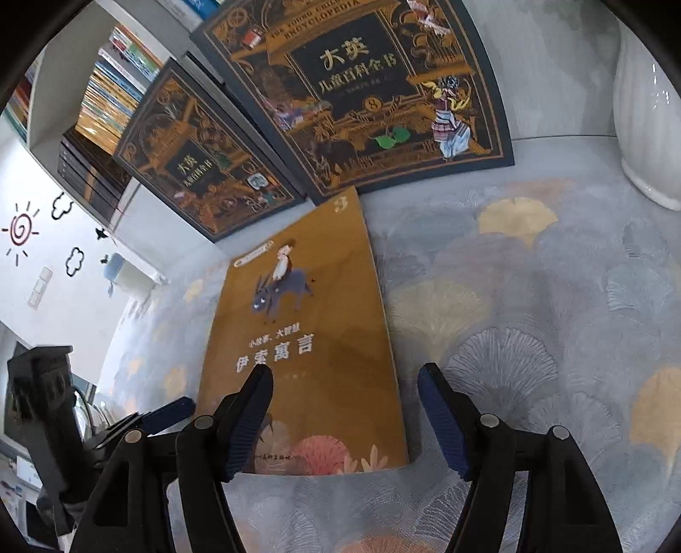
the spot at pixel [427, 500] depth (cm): 8
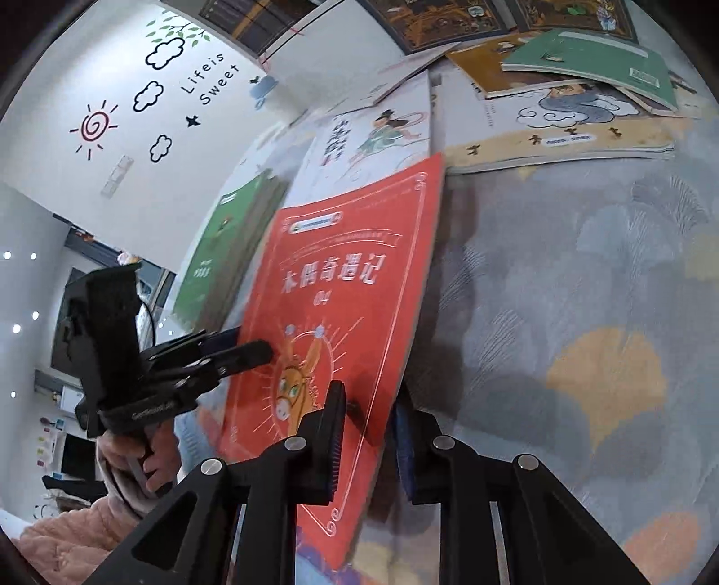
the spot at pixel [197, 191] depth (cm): 128
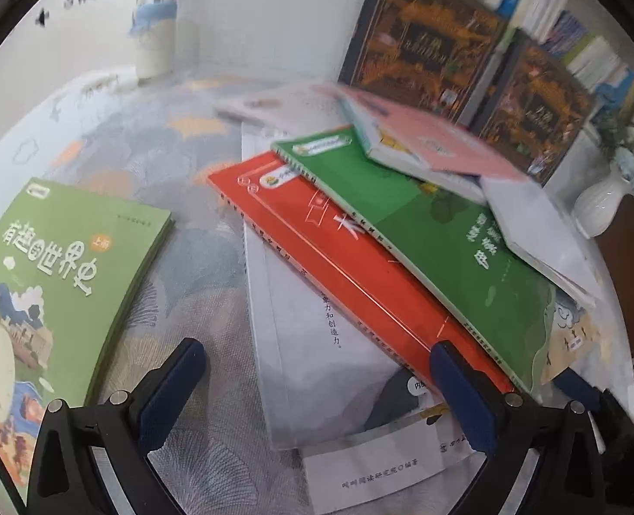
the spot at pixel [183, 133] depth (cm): 19
